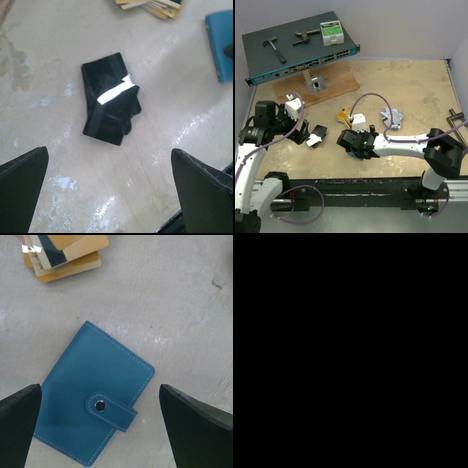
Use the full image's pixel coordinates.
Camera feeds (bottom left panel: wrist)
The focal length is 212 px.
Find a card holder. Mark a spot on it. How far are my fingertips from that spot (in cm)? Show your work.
Where the fingertips would meet: at (100, 391), depth ~ 14.8 cm
Card holder: at (80, 380), depth ~ 17.5 cm
Forward = object depth - fingertip depth = 17.5 - 14.8 = 2.7 cm
Right of the fingertips ~ -1.7 cm
Down from the fingertips ~ -0.4 cm
Distance = sqrt(forward**2 + right**2 + down**2) = sqrt(2.7**2 + (-1.7)**2 + (-0.4)**2) = 3.2 cm
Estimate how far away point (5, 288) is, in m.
0.179
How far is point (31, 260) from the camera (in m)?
0.166
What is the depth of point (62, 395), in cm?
17.3
